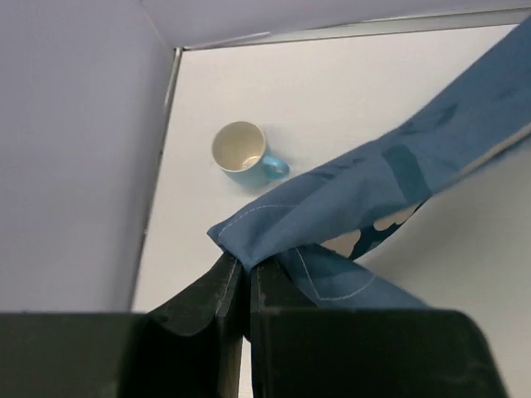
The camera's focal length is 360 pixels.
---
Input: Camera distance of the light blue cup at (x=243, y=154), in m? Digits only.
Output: 0.56
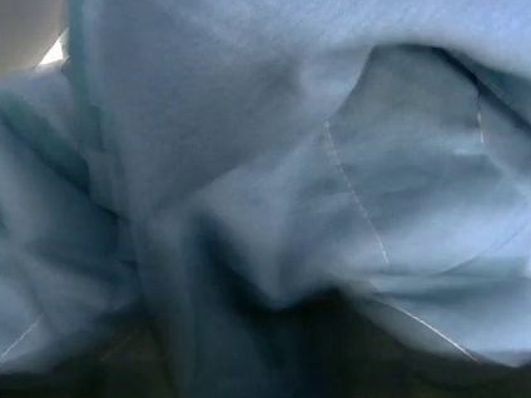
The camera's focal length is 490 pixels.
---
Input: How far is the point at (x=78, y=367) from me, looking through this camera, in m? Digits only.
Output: 0.07
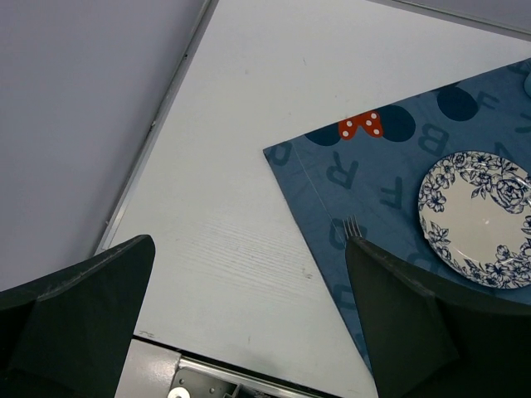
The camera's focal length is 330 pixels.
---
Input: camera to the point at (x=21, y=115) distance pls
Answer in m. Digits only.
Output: 0.31
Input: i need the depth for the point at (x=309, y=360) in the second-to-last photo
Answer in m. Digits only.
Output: 0.12
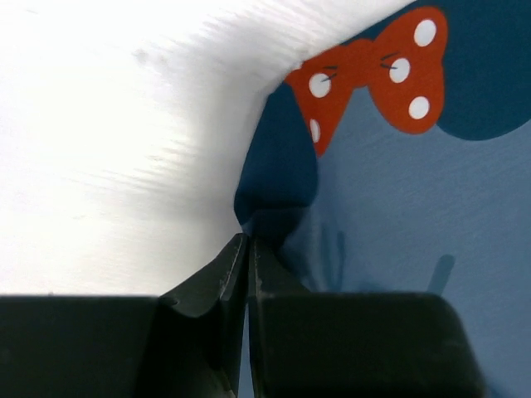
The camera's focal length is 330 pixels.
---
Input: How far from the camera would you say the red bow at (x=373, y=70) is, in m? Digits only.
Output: 0.14
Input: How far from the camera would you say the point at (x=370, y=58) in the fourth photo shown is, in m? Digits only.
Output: 0.13
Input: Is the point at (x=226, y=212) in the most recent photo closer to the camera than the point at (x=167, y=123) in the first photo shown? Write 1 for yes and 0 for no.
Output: 1
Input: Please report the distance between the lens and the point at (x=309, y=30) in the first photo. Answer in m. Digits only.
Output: 0.69
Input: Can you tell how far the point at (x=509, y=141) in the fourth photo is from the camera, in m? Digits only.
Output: 0.16
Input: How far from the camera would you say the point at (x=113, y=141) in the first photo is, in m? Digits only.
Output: 0.60
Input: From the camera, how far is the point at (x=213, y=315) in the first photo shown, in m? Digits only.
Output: 0.07
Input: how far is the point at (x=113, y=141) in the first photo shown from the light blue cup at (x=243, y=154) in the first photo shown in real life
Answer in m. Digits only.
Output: 0.22
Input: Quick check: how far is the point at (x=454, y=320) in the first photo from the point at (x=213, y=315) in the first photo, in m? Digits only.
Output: 0.05
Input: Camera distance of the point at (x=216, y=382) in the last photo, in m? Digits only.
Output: 0.07
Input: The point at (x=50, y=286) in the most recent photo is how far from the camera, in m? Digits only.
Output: 0.17
